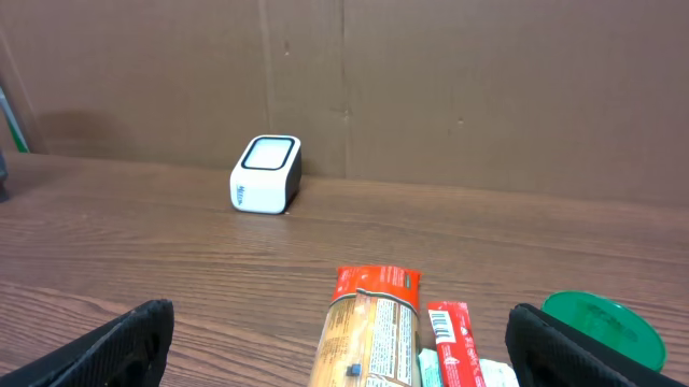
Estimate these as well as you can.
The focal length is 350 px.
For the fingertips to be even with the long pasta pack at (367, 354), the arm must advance 11.3 centimeters.
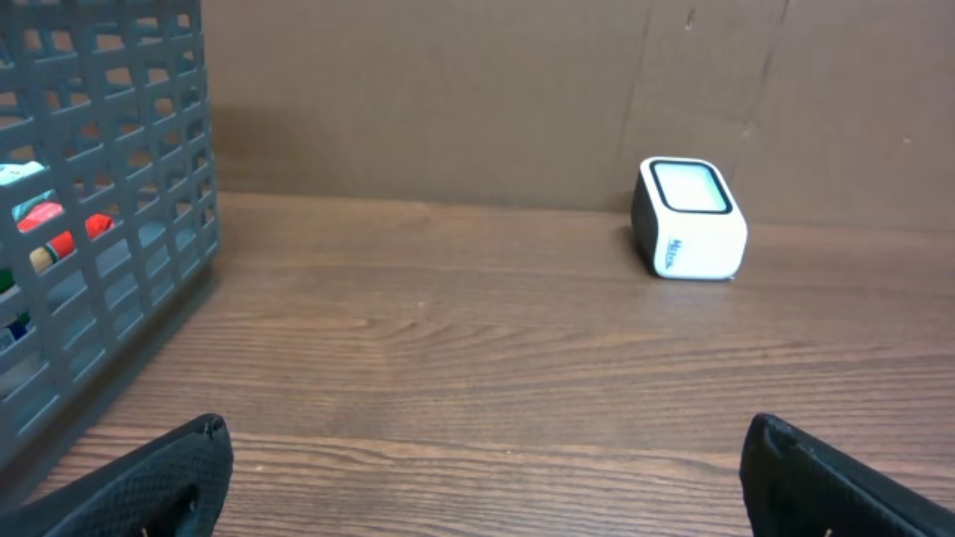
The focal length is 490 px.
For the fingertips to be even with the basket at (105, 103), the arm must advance 19.2 centimeters.
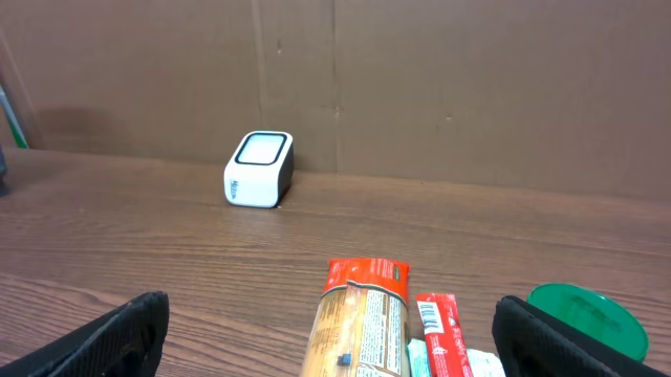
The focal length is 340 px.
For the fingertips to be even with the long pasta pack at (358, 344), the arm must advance 11.4 centimeters.
